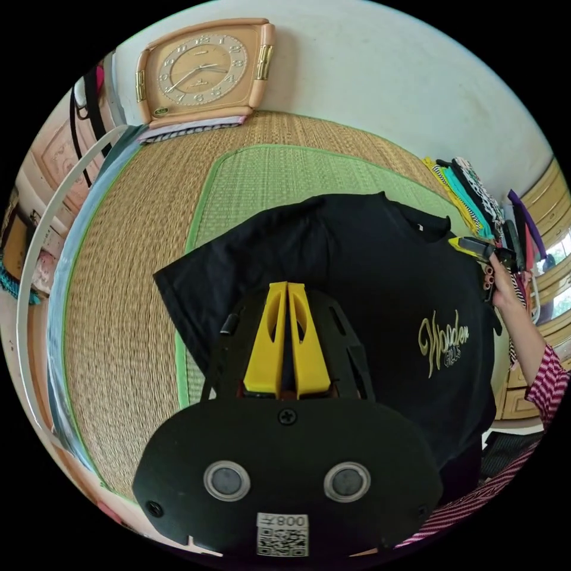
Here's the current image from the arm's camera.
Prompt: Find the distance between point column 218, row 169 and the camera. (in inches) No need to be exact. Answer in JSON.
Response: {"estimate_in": 11}

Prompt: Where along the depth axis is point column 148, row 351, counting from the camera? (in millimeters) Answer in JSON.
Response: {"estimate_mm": 170}

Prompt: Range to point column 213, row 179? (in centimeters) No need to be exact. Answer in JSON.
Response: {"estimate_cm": 26}

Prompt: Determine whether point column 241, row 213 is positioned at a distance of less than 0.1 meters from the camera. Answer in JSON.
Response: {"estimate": false}

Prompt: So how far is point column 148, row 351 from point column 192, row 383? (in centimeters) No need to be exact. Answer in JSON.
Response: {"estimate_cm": 8}

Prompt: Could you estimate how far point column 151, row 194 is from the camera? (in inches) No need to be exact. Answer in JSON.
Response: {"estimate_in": 9}

